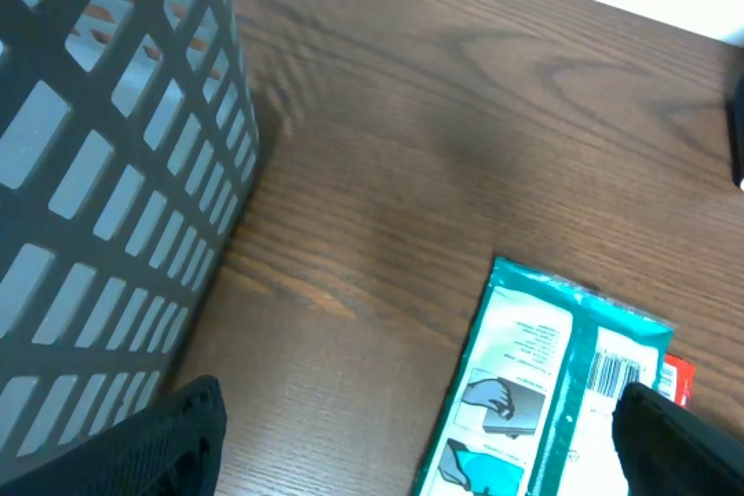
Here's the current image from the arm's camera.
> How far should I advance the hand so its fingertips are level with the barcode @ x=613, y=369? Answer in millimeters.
168 millimeters
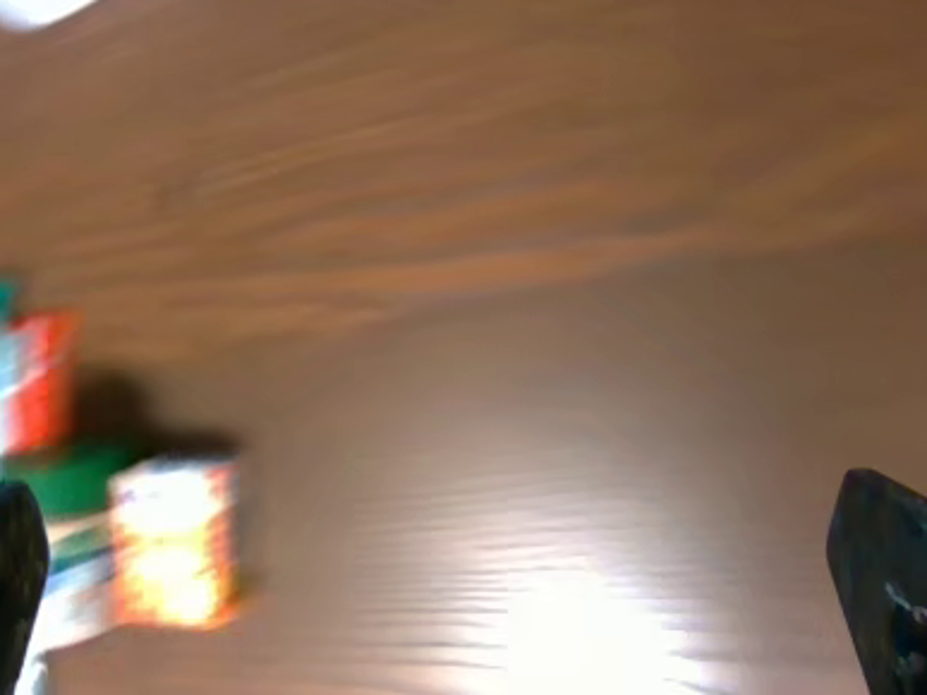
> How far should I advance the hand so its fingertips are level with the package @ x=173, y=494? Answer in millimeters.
215 millimeters
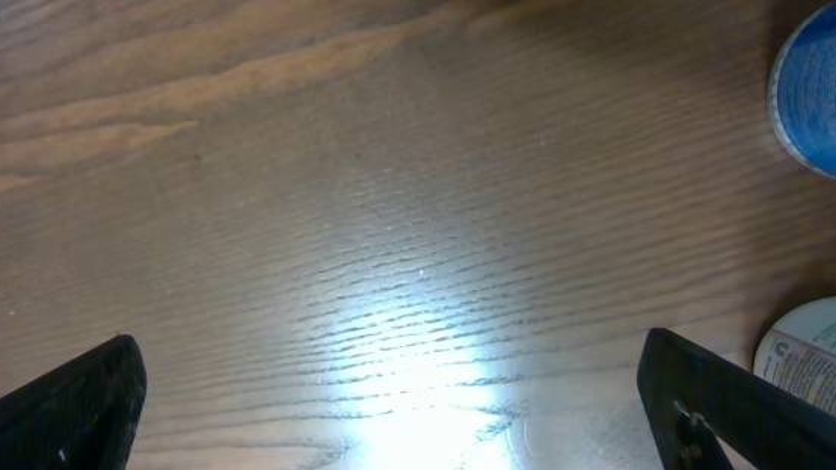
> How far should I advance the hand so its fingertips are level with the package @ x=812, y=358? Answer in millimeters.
64 millimeters
